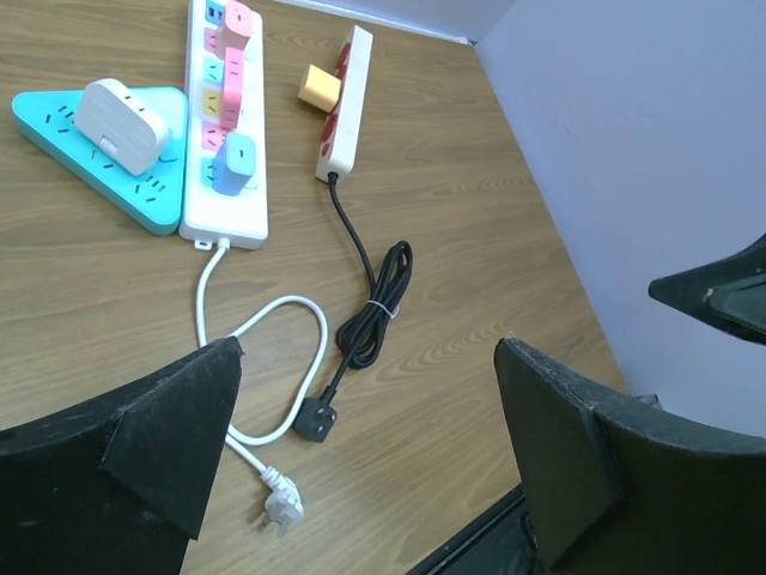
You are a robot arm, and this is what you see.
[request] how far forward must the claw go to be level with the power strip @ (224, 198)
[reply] 27.0 cm
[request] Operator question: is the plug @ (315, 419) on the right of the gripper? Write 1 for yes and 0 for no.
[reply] 0
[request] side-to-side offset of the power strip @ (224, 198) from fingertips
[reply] left: 14.8 cm
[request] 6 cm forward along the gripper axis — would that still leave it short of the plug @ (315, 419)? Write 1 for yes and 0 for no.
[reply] 1
